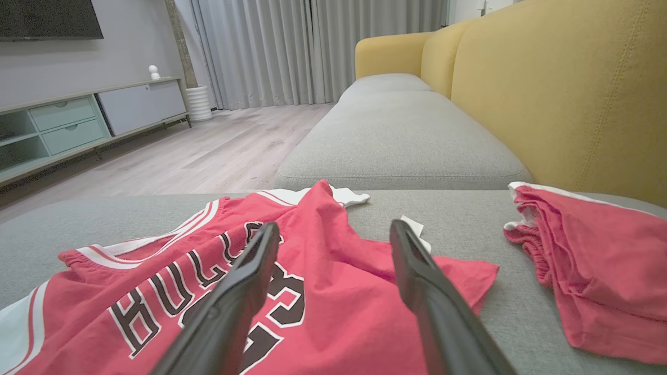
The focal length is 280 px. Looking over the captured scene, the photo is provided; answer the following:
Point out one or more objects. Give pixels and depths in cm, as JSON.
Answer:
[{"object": "yellow backrest", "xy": [577, 85], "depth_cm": 47.3}, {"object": "red cloth", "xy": [600, 281], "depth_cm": 16.3}]

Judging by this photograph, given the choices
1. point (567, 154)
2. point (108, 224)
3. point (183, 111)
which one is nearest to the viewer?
point (108, 224)

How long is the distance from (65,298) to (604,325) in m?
0.397

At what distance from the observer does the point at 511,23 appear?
0.778 meters

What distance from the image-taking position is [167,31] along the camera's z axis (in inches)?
120.07

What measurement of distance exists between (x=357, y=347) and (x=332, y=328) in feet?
0.075

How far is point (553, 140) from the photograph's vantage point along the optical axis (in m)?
0.528

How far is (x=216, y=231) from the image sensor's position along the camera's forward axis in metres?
0.303

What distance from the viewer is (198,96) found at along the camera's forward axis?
3.116 meters

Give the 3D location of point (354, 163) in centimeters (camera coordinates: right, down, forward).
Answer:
(4.6, -5.0, 59.9)

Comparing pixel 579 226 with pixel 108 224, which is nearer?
pixel 579 226

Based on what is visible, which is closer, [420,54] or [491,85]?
[491,85]

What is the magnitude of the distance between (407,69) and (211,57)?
2579 millimetres

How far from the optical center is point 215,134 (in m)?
2.555

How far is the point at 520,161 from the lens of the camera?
58.6 centimetres

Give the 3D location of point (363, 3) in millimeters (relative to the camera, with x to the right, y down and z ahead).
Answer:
(329, -2036, 3182)

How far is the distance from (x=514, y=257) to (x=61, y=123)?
2.440 meters

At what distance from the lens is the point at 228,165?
5.656ft
